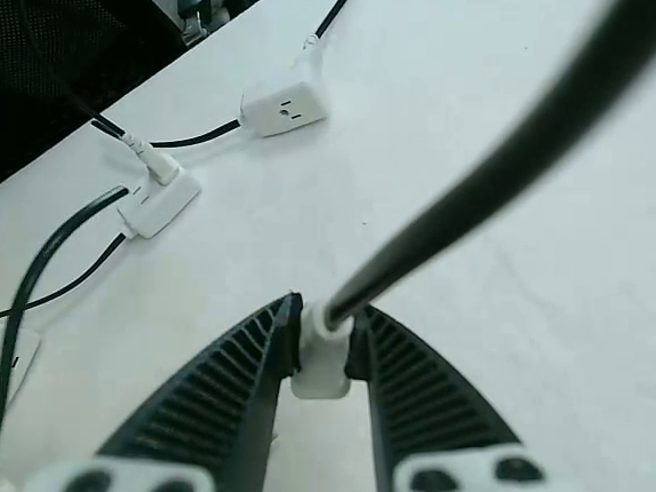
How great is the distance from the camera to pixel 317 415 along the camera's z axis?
23.8cm

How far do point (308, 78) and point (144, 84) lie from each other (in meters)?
0.16

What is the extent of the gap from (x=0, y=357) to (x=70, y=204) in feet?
0.38

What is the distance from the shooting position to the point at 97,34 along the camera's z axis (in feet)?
1.64

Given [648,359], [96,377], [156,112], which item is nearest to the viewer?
[648,359]

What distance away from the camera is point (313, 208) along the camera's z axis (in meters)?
0.28

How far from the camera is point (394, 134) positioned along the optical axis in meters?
0.28

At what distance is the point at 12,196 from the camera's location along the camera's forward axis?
389 millimetres

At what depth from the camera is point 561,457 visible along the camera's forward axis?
0.635 feet

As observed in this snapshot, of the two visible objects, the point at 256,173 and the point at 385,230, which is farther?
the point at 256,173

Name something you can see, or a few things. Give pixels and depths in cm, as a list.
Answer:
- small white plug (318, 363): 12.5 cm

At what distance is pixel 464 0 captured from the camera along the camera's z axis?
0.29 metres

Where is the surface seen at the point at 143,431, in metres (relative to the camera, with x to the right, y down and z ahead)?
(-0.030, 0.030, 0.086)

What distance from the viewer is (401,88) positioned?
284 millimetres

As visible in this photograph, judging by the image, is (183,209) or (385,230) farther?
(183,209)

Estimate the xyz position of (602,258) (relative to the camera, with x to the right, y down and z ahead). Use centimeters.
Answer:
(11.1, 0.5, 21.2)

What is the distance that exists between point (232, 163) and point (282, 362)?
0.698 ft

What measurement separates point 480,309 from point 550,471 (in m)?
0.15
